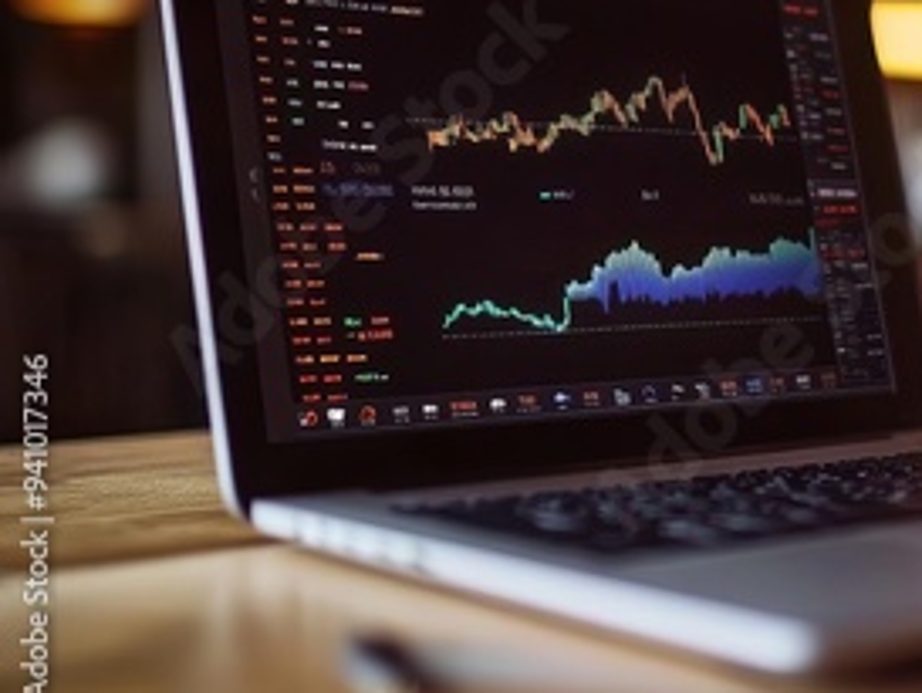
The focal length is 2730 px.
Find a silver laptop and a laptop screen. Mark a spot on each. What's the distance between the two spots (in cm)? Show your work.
Silver laptop: at (565, 268), depth ~ 103.9 cm
Laptop screen: at (538, 177), depth ~ 104.0 cm
Offset in the image plane ~ 3.6 cm
Depth offset = 104.0 - 103.9 = 0.1 cm
Distance = sqrt(offset in the image plane**2 + depth offset**2) = sqrt(3.6**2 + 0.1**2) = 3.6 cm
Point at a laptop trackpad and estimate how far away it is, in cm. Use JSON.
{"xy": [903, 579], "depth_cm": 78.3}
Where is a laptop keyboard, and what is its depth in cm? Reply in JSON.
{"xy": [724, 502], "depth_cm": 88.0}
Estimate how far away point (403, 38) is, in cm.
101.4
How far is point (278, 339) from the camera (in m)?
0.95
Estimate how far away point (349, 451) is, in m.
0.95
